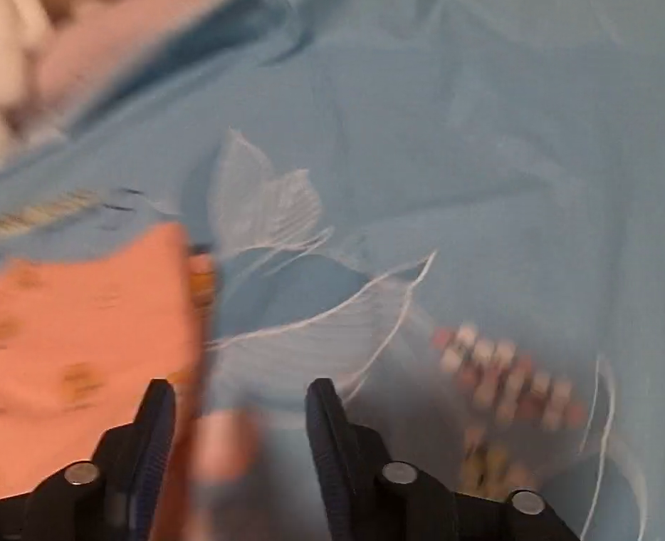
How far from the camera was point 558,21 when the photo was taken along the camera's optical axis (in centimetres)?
26.4

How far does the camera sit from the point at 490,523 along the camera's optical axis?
0.243ft

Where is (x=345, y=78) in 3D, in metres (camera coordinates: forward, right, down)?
(0.283, 0.013, -0.131)

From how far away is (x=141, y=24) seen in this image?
12.41 inches

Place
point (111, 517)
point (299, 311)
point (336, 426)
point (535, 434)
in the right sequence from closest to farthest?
1. point (111, 517)
2. point (336, 426)
3. point (535, 434)
4. point (299, 311)

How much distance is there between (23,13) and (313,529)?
1.559 ft

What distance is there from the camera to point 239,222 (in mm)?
227

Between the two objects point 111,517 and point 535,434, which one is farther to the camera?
point 535,434

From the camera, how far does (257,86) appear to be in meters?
0.30

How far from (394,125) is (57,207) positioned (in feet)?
0.80

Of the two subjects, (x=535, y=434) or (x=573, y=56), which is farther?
(x=573, y=56)

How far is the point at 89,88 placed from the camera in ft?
1.10

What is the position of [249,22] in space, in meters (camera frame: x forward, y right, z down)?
(0.315, -0.059, -0.204)

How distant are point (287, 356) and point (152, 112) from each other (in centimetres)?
24.3

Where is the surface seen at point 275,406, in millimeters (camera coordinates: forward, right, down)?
(163, -21, 53)

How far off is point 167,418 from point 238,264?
0.384 ft

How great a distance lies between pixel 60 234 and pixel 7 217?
0.07m

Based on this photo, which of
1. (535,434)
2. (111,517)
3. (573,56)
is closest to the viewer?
(111,517)

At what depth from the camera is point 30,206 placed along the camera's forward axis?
280 millimetres

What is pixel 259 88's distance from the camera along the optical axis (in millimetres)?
300

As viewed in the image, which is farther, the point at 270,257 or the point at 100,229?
the point at 100,229

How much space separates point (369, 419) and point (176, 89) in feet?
0.96

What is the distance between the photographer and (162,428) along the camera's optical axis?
3.72 inches
